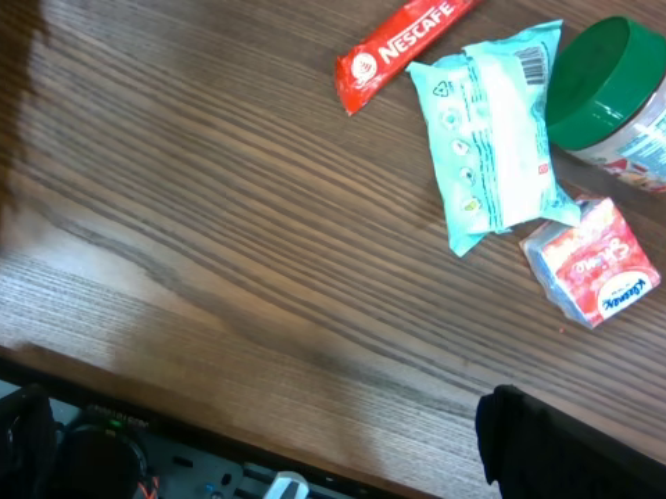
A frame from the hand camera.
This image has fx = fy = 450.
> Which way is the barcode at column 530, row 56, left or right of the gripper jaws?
right
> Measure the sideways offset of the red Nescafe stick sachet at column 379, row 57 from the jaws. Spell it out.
right by six centimetres
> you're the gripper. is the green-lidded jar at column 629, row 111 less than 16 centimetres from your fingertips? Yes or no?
no
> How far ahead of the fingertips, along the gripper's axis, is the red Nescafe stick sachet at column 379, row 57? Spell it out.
twenty-two centimetres
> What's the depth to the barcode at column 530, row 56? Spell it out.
twenty-four centimetres
